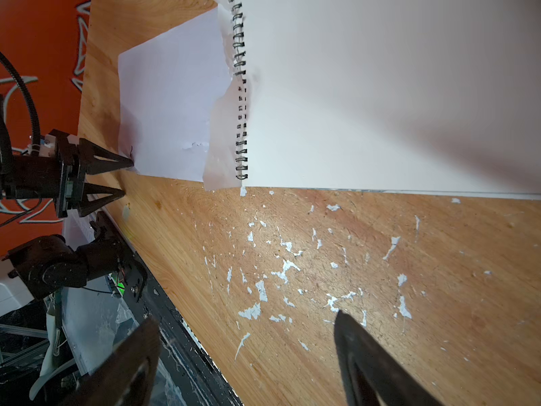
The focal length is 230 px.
Check which of the spot at pixel (x=73, y=296) and the spot at pixel (x=489, y=74) is farther from the camera. Tell me briefly. -> The spot at pixel (x=73, y=296), it's more distant.
How far away from the viewer does the spot at pixel (x=214, y=387) sit? Tell me briefly. -> Roughly 32.7 centimetres.
What is the distance between the spot at pixel (x=489, y=74) and the spot at pixel (x=497, y=62), measured point to point? Tell me briefly. -> roughly 0.7 centimetres
Depth reading at the spot at pixel (x=81, y=271)? Tell me briefly. -> About 35.3 centimetres from the camera.
